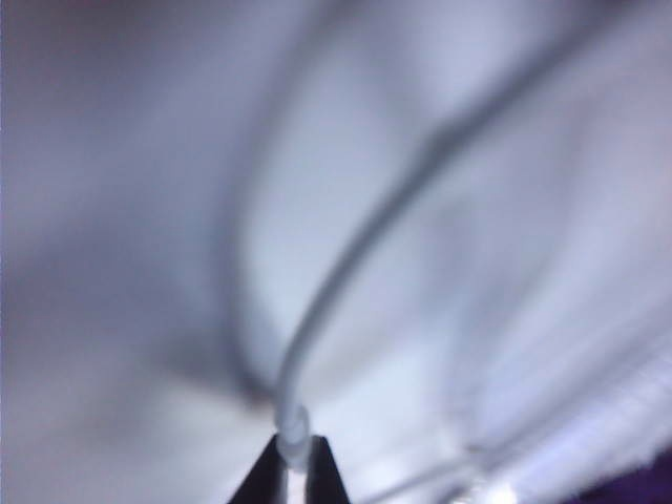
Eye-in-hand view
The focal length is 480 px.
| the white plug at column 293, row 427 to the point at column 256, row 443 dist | 1.0 cm. |
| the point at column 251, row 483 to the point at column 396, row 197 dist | 5.3 cm. |
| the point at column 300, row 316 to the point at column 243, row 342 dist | 1.1 cm. |
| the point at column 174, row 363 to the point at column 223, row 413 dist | 2.1 cm. |
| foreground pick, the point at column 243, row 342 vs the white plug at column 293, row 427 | The point at column 243, row 342. |
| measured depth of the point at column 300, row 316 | 8.6 cm. |
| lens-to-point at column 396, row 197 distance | 7.9 cm. |
